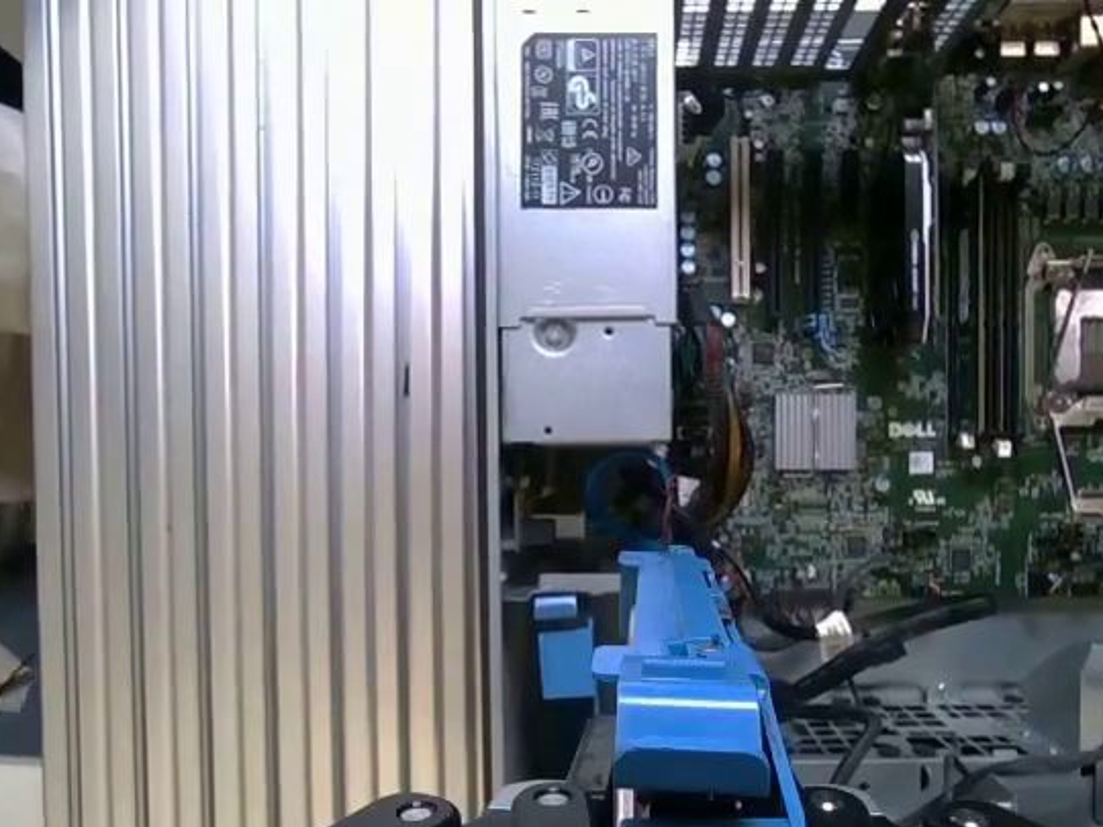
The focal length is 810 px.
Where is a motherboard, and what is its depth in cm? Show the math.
Position in the image: (1014, 433)
Edge pixels: (964, 76), (979, 589)
Size in the image = sqrt((979 - 964)^2 + (589 - 76)^2) = 513 px
True size: about 27.4 cm
Distance = focal length * true size / size in the image = 810 * 27.4 / 513 = 43.3 cm
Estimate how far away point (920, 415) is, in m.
0.44
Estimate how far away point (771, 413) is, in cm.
43.8
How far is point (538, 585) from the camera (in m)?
0.33
